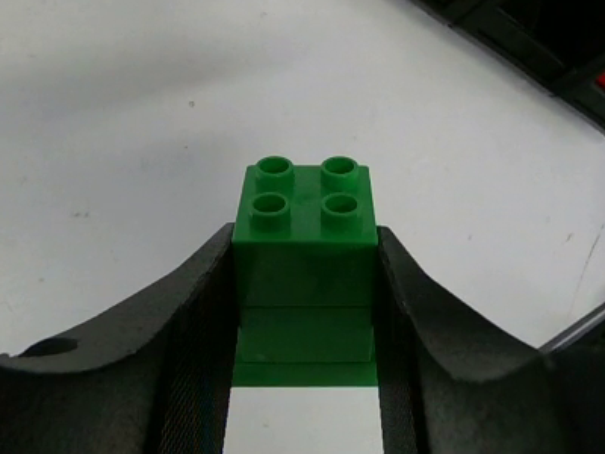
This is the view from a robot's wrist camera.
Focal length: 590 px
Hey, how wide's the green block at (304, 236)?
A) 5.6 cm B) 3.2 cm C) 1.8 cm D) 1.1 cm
B) 3.2 cm
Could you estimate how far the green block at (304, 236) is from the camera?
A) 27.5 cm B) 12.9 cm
B) 12.9 cm
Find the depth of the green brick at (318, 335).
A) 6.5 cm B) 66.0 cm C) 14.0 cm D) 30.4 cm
C) 14.0 cm
